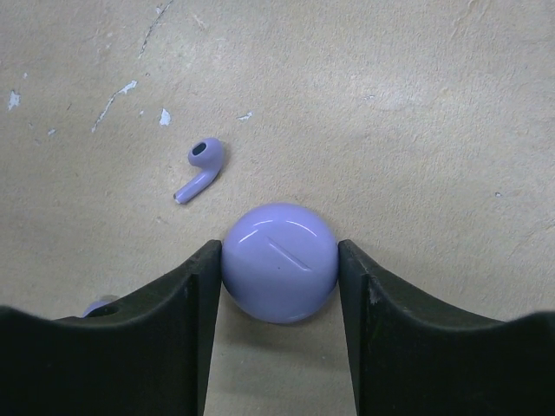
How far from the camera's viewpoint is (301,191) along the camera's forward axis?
0.502 feet

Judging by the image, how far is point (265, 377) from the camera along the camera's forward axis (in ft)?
0.51

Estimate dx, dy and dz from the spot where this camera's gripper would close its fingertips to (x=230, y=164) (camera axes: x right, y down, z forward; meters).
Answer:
(-0.023, -0.038, 0.004)

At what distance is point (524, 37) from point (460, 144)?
0.05 meters

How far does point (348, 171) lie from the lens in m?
0.15

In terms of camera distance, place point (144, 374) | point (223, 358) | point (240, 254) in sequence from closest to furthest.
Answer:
point (144, 374) → point (240, 254) → point (223, 358)

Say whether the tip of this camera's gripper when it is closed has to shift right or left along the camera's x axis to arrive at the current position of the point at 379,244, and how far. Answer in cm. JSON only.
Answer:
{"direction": "right", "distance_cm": 4.4}

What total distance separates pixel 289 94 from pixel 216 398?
14.3 centimetres

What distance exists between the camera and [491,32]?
0.15m

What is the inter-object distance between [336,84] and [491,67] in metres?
0.07

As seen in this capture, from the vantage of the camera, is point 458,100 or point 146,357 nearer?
point 146,357

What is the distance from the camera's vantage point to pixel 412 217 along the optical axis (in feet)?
0.50

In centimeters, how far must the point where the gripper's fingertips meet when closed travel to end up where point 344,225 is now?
3.0

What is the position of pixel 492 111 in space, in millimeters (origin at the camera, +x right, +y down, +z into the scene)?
(92, -45, 149)

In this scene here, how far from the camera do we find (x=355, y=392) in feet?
0.39

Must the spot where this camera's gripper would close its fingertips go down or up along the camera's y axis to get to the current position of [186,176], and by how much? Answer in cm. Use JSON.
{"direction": "up", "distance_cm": 3.2}

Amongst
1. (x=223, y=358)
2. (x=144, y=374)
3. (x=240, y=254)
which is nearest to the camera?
(x=144, y=374)

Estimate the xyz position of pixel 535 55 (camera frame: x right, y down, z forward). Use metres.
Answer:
(0.110, -0.069, 0.147)

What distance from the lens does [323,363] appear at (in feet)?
0.51

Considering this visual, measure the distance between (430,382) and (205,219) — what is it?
0.380 feet

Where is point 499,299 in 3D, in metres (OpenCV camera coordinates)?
(0.098, 0.039, 0.152)

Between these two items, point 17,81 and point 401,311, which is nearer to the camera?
point 401,311

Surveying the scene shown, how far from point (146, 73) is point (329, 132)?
0.287ft

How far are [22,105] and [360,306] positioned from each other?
17.2 centimetres

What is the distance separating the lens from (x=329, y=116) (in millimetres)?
151

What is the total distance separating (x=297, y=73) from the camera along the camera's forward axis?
0.15 m
